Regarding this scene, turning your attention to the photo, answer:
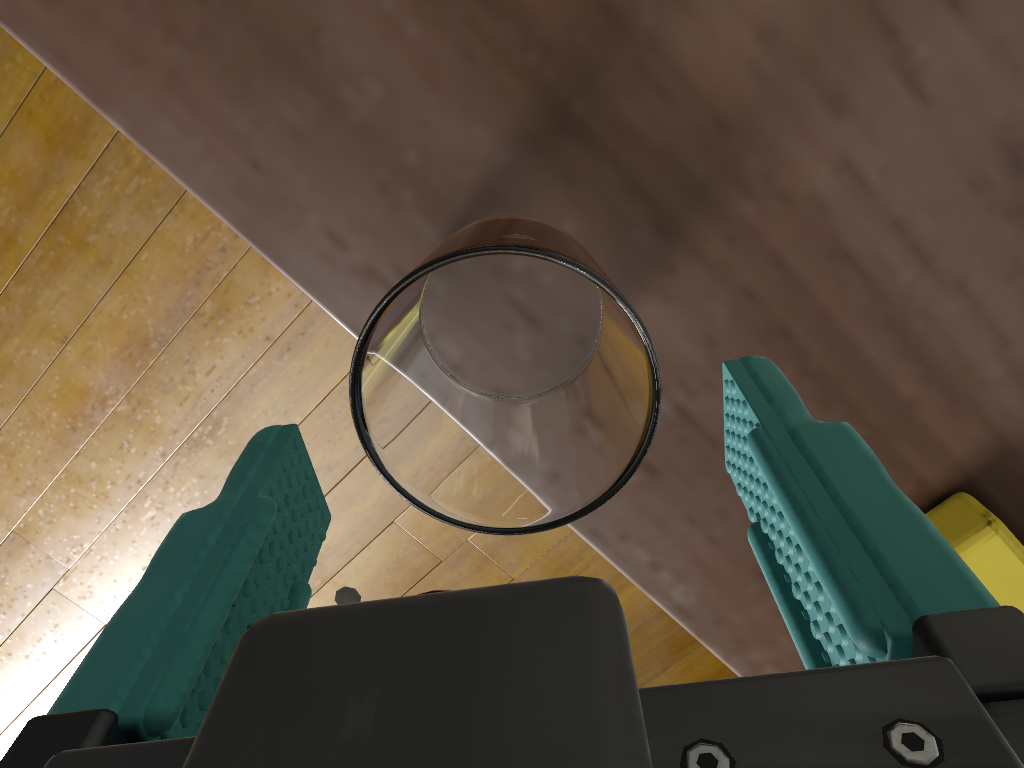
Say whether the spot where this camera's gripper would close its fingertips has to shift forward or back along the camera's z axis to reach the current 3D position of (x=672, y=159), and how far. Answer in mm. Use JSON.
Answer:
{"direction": "forward", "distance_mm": 81}

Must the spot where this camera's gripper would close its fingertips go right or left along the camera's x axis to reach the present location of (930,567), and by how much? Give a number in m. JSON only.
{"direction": "right", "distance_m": 0.053}

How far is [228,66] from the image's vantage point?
0.231m

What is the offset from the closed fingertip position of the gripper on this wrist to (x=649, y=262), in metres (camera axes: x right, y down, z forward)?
(0.050, -0.058, 0.095)

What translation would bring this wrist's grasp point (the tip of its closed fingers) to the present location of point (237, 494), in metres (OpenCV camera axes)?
(-0.053, 0.008, -0.026)

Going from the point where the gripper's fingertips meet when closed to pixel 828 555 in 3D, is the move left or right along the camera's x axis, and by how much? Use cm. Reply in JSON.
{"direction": "right", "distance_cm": 4.3}

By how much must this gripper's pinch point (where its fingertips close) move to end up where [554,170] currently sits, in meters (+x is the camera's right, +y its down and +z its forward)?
(0.014, -0.089, 0.084)

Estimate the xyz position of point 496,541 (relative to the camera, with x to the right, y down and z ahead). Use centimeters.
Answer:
(-2.8, 28.6, 124.4)

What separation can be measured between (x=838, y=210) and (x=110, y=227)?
1106 mm

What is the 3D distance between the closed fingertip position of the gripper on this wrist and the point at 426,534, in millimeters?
1125

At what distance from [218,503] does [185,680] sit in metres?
0.039

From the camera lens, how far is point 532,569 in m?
1.265

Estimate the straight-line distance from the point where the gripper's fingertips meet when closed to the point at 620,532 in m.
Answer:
0.154

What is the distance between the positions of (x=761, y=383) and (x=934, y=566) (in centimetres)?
5.2

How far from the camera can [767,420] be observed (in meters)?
0.124

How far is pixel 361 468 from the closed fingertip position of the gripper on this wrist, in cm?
108.0

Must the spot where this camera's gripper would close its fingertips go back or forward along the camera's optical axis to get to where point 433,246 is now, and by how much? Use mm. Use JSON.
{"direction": "forward", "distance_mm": 94}

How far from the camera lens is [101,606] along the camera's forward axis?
4.323 ft

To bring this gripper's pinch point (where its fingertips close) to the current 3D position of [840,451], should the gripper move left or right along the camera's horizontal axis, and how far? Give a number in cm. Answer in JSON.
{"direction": "right", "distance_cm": 5.3}

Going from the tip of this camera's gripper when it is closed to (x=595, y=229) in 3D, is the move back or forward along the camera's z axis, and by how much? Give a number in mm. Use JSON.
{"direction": "forward", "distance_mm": 91}
